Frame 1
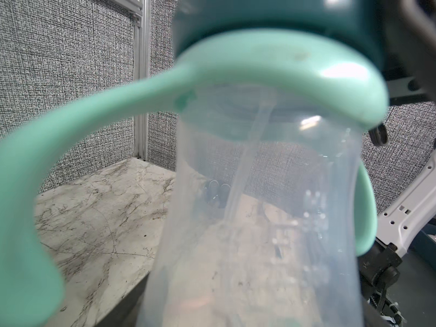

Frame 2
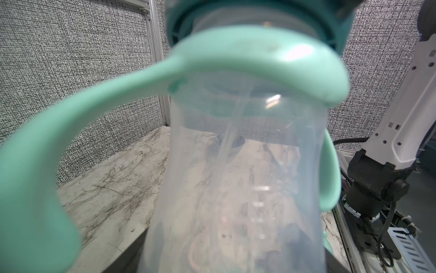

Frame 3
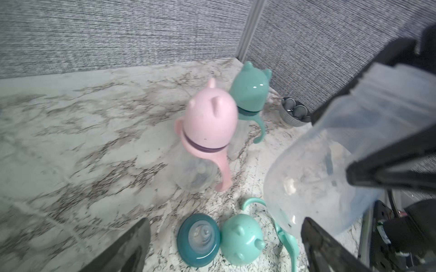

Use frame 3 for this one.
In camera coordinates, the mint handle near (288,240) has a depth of 25.0cm.
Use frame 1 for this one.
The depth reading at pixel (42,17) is 43.6cm.
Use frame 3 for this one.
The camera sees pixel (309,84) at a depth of 62.1cm.
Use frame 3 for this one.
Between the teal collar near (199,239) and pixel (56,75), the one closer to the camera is the teal collar near (199,239).
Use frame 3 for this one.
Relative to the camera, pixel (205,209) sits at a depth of 26.7cm.
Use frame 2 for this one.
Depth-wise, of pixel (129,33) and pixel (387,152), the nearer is pixel (387,152).
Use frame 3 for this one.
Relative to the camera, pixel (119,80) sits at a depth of 37.8cm.
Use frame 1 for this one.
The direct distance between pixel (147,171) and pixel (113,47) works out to 36.3cm.
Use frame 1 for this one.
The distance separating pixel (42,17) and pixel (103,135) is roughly 28.8cm.
